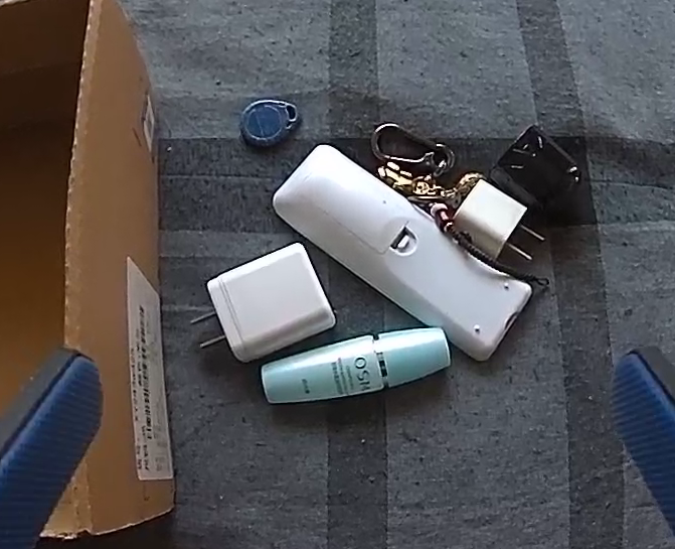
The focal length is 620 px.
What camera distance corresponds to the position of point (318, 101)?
33.5cm

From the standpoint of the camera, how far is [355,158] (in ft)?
1.083

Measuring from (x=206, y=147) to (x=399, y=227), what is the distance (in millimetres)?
116

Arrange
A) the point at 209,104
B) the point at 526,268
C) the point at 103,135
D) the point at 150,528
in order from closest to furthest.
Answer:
the point at 103,135 < the point at 150,528 < the point at 526,268 < the point at 209,104

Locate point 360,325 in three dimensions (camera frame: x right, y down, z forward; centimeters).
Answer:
(1.1, 2.6, 30.8)

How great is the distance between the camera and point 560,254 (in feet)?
1.021

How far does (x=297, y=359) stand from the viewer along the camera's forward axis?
29.0 centimetres

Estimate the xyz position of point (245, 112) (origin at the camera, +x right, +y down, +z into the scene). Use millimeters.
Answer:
(-51, -88, 330)

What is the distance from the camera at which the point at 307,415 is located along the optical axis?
29.5cm

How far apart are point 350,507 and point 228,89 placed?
23.4 cm

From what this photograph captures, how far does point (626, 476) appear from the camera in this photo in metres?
0.278

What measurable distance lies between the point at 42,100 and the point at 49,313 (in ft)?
0.374

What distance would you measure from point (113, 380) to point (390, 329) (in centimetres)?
14.3

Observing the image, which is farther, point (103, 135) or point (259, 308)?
point (259, 308)

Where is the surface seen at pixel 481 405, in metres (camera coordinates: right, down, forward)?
(0.069, 0.065, 0.294)

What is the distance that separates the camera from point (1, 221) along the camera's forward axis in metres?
0.319

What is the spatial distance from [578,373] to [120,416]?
0.213 meters

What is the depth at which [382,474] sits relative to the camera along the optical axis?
28.6 centimetres

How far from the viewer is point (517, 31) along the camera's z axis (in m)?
0.345

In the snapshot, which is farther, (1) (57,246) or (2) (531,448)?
(1) (57,246)

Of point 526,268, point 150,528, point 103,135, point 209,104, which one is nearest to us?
point 103,135

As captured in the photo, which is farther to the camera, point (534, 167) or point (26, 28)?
point (534, 167)

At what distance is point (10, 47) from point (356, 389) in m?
0.228
